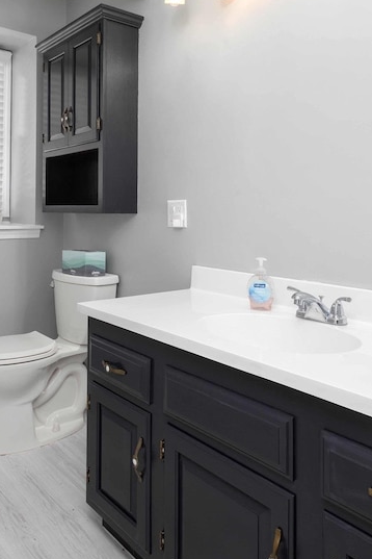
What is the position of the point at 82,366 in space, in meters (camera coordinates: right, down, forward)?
(-0.57, 0.46, 2.67)

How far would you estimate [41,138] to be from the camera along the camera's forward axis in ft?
9.09

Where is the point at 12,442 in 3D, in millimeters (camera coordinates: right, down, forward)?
(-834, 770, 2356)

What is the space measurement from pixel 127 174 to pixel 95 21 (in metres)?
0.74

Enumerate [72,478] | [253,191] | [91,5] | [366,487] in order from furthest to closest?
[91,5] → [72,478] → [253,191] → [366,487]

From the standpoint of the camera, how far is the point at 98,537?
182cm

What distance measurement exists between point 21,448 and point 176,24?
2.11 metres

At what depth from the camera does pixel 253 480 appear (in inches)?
47.7

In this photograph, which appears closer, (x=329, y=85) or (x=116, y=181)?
(x=329, y=85)

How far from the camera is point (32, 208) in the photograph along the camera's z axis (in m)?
2.87

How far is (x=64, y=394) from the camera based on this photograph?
2.63 metres

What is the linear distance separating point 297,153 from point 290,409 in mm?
914

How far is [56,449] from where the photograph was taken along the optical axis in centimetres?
242

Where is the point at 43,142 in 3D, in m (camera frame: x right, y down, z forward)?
(-0.81, -0.79, 2.63)

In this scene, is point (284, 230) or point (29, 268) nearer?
point (284, 230)

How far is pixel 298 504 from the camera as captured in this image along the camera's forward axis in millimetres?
1121

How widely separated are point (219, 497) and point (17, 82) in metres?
2.64

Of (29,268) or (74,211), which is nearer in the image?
(74,211)

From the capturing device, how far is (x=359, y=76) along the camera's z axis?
4.86 ft

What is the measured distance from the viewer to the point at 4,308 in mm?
2821

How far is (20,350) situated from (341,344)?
58.5 inches

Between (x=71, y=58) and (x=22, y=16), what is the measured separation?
67 cm

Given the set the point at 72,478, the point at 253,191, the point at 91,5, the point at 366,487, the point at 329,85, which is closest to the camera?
the point at 366,487
